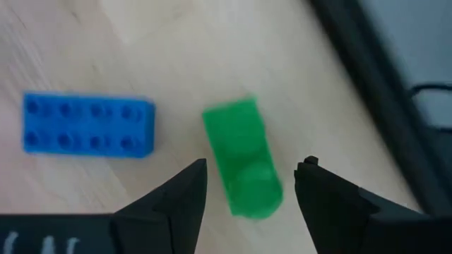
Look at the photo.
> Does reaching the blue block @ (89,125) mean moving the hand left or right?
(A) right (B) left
B
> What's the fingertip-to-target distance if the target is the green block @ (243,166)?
0.025 m
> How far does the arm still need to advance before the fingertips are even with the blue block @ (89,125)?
0.015 m
